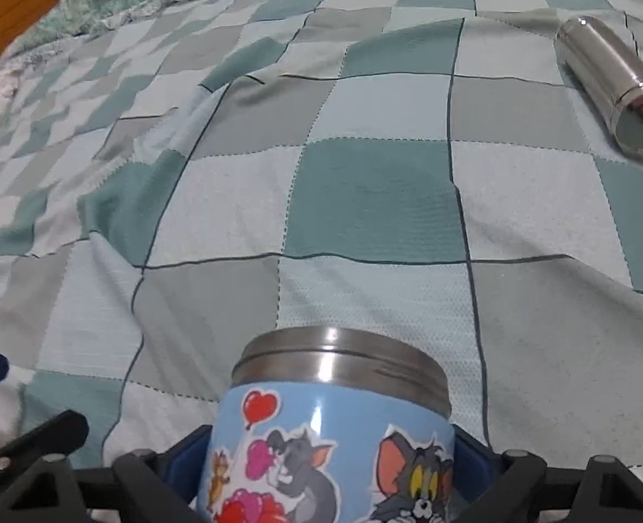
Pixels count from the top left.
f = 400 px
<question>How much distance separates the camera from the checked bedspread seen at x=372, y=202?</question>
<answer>0.240 meters</answer>
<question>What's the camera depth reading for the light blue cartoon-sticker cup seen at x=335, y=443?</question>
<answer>0.086 meters</answer>
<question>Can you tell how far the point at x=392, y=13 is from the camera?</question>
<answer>0.428 meters</answer>
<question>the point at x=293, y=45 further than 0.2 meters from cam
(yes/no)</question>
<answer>yes</answer>
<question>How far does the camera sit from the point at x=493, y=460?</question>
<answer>0.095 meters</answer>
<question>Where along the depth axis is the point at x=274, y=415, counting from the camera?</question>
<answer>0.093 meters</answer>
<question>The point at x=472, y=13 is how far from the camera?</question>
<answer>0.397 meters</answer>
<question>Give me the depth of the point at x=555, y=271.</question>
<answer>0.180 meters</answer>
